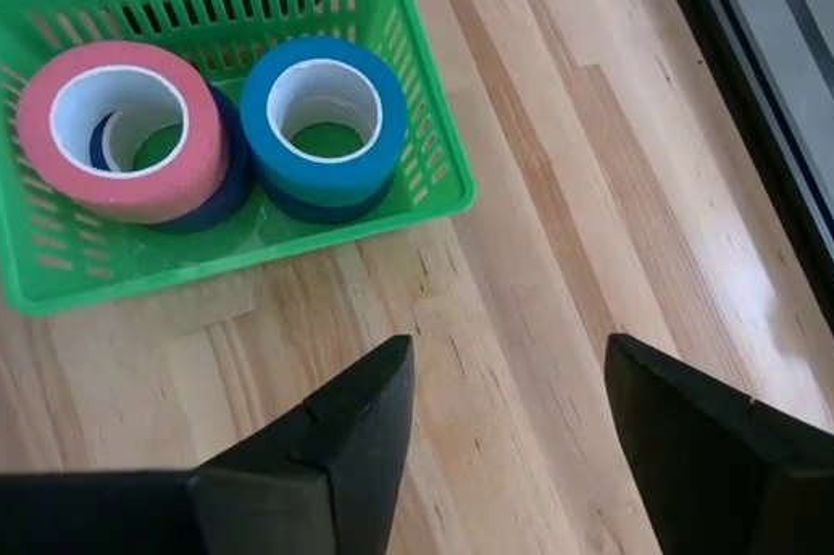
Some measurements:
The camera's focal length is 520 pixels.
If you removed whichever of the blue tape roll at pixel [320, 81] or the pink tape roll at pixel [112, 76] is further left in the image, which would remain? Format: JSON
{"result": "the blue tape roll"}
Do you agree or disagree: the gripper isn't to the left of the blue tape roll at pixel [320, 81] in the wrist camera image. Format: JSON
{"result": "agree"}
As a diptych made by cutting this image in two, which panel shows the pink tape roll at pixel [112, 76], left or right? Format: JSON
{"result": "left"}
